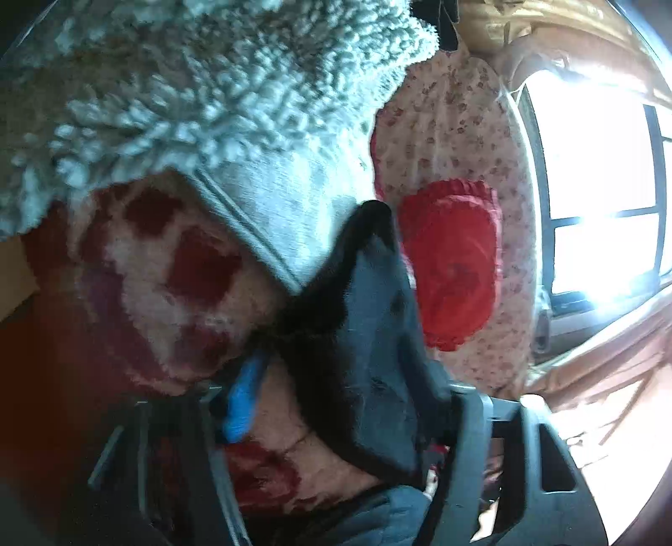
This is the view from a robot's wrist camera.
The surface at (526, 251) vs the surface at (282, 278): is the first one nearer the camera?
No
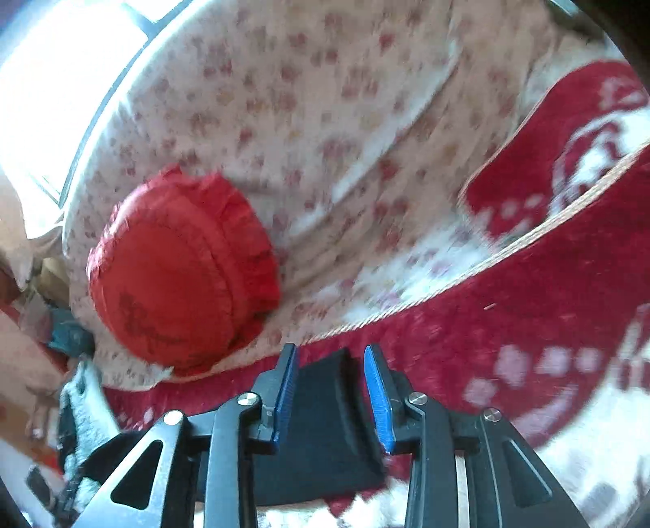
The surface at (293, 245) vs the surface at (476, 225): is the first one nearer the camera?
No
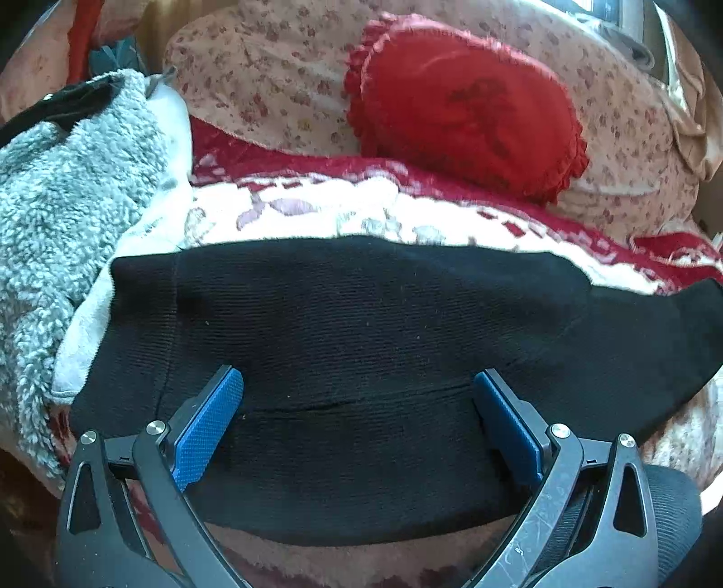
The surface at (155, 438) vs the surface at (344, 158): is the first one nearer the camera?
Yes
